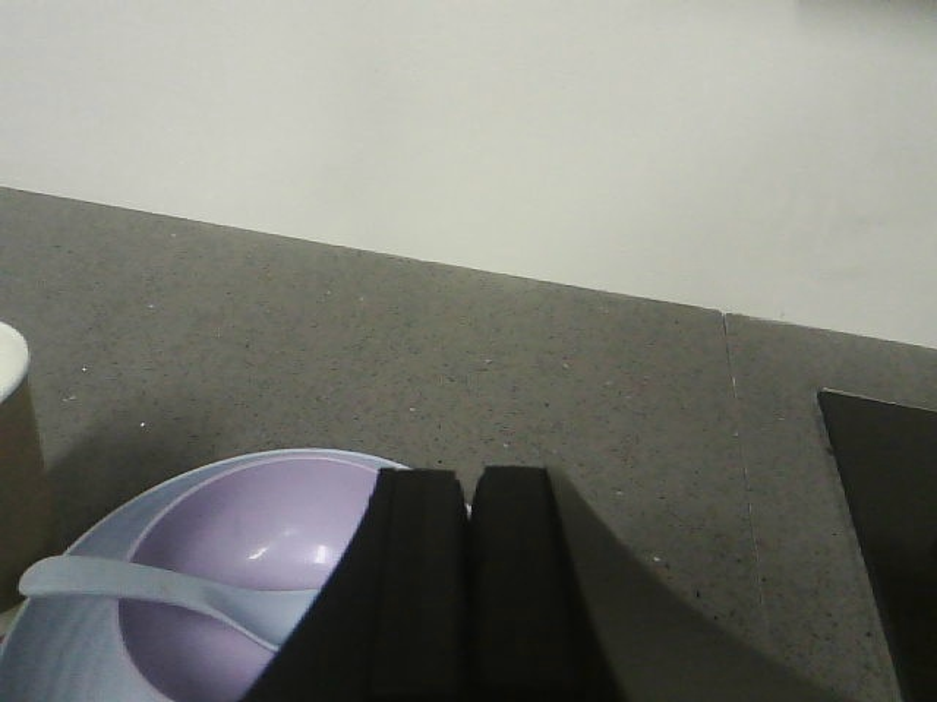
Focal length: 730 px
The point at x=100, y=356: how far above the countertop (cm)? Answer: It's 0.0 cm up.
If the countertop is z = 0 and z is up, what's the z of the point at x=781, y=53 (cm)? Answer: Its height is 21.3 cm.
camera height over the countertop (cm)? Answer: It's 31.7 cm up.
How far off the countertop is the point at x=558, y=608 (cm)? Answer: Its height is 24.5 cm.
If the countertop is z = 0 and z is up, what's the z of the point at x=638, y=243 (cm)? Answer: It's 5.0 cm up.
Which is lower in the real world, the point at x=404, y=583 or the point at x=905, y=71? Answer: The point at x=905, y=71 is lower.
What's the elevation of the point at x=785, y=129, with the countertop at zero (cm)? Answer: Its height is 16.0 cm.
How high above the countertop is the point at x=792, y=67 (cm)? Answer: Its height is 20.4 cm.
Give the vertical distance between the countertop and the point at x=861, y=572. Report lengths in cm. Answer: Its height is 0.0 cm.
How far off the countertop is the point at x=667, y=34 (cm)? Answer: It's 21.7 cm up.
